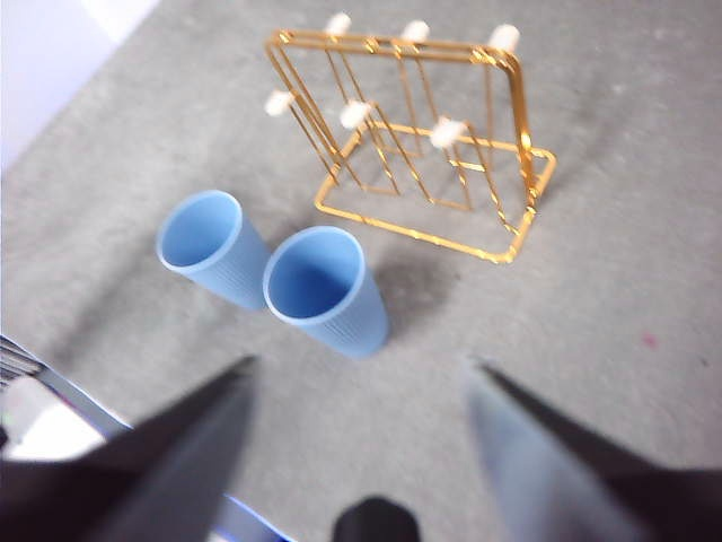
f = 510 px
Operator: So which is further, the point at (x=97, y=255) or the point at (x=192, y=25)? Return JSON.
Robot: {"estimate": "point at (x=192, y=25)"}
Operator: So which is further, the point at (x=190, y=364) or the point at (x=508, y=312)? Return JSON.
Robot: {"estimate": "point at (x=190, y=364)"}
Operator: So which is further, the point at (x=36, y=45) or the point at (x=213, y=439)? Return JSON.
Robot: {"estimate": "point at (x=36, y=45)"}
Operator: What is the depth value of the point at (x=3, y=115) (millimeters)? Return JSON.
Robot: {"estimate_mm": 790}
